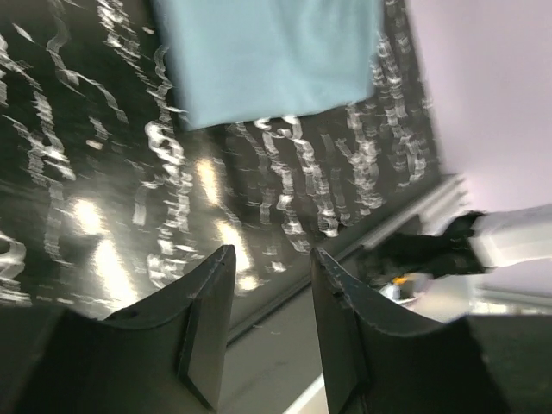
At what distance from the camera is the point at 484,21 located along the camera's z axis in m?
0.61

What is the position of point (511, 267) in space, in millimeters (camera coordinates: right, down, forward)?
(509, 125, 722)

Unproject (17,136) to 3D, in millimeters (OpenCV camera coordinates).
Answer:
(-199, -56, 254)

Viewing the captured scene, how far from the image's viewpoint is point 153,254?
31.8cm

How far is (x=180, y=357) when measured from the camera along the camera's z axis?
0.211 ft

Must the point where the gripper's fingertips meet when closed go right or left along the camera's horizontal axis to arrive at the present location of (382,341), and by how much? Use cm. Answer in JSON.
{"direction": "right", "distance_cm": 1.7}

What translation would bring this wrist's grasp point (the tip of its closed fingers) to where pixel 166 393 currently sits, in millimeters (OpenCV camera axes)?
(-19, 16, -85)

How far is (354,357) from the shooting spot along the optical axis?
0.07m

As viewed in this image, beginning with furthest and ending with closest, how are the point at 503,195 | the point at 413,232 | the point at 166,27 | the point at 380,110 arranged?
the point at 503,195 > the point at 413,232 > the point at 380,110 > the point at 166,27

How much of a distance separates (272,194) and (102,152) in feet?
0.63

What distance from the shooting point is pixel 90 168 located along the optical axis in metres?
0.28

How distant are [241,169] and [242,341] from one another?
0.19m

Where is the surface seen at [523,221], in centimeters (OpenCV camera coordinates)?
(29.6, 1.3, 40.0)

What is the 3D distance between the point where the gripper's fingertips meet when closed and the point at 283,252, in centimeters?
27.3

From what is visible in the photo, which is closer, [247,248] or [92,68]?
[92,68]

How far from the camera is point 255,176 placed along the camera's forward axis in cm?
39.7

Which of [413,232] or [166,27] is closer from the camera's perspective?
[166,27]

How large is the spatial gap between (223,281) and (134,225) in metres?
0.23

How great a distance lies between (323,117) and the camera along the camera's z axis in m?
0.47

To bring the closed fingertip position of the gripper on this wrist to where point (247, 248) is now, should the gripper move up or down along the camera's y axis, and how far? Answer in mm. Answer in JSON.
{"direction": "down", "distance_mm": 25}

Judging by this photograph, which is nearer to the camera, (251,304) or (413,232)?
(251,304)

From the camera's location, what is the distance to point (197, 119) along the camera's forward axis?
337 millimetres

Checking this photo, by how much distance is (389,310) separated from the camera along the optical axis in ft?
0.26

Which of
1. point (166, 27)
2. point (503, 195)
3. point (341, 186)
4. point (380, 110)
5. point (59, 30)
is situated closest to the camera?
point (59, 30)

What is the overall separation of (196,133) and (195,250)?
12.2cm

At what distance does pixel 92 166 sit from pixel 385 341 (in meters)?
0.30

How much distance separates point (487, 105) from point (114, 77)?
671mm
